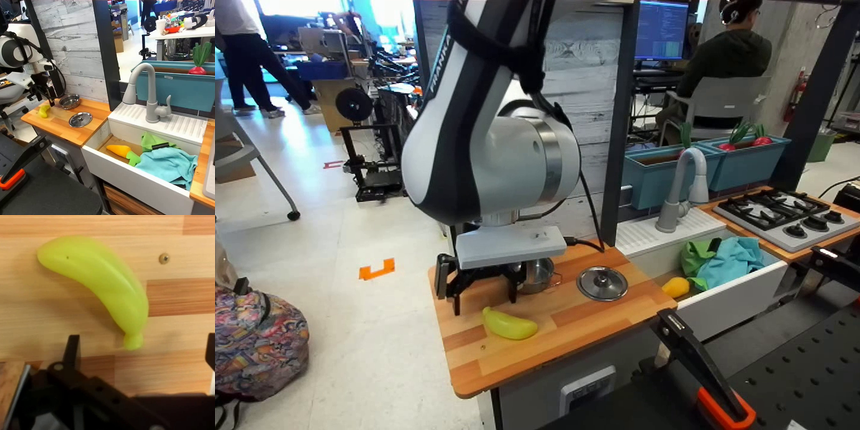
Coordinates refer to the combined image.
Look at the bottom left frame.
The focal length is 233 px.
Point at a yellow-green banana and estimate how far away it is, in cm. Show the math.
Location: (98, 278)
Edges: (57, 238), (144, 325)
Size in the image = √((144 - 57)² + (325 - 238)²) = 123 px
Real size ≈ 8.5 cm
Distance = focal length · real size / size in the image = 233 · 8.5 / 123 = 16.1 cm
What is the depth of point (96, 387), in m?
0.094
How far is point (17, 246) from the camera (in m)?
0.162
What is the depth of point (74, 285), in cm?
17.2
